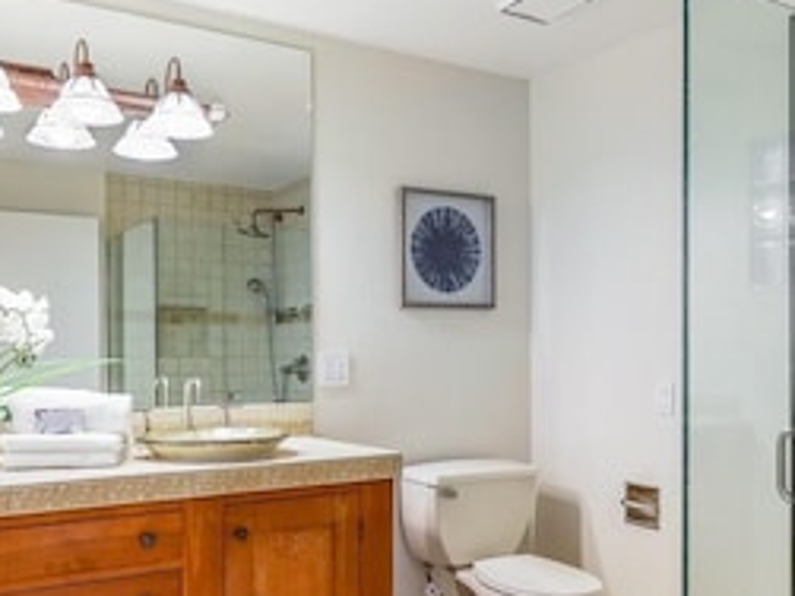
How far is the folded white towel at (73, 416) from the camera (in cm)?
220.3
